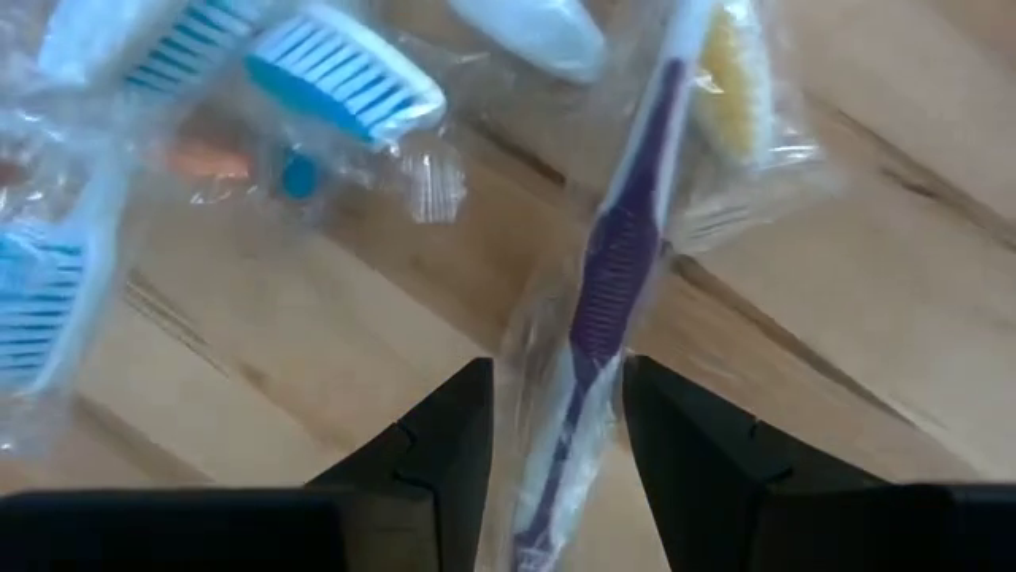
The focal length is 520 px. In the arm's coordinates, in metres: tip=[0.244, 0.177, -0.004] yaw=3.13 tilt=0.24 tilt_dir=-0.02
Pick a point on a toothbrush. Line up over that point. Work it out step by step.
Toothbrush: pixel (623, 248)
Where the gripper would land: (569, 373)
Error right in the picture ≈ 0.010 m
Error up in the picture ≈ 0.030 m
Picture right, in the arm's axes = (cos(yaw), sin(yaw)) = (cos(3.13), sin(3.13)) = (-1.000, 0.012)
Picture up, in the arm's axes = (-sin(yaw), cos(yaw)) = (-0.012, -1.000)
Move = error right × picture right + error up × picture up = 0.010 × (-1.000, 0.012) + 0.030 × (-0.012, -1.000) = (-0.010, -0.030) m
New position = tip + move = (0.244, 0.177) + (-0.010, -0.030) = (0.234, 0.147) m
Distance to move = √((-0.010)² + (-0.030)²) = 0.032 m
Already lined up (within 0.02 m)? 0.032 ≥ 0.02, so no
